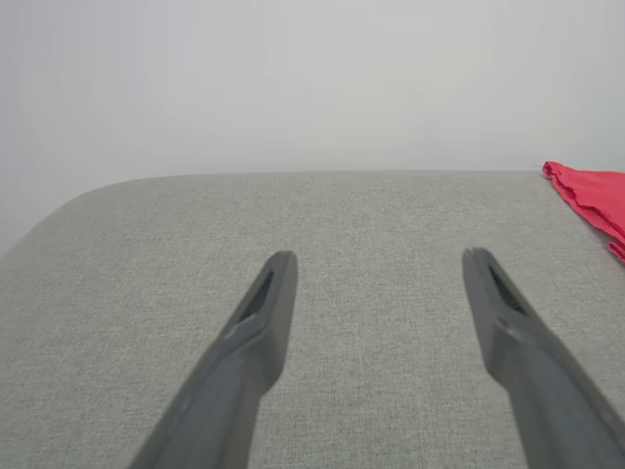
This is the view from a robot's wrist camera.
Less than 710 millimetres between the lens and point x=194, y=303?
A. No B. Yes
B
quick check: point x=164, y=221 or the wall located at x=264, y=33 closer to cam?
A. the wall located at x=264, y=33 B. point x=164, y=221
B
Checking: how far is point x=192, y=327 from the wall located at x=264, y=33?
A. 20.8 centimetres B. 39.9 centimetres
B
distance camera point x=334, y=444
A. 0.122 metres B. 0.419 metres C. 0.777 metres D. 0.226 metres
D
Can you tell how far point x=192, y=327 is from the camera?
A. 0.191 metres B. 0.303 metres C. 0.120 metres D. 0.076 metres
B
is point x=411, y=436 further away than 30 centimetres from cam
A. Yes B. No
B
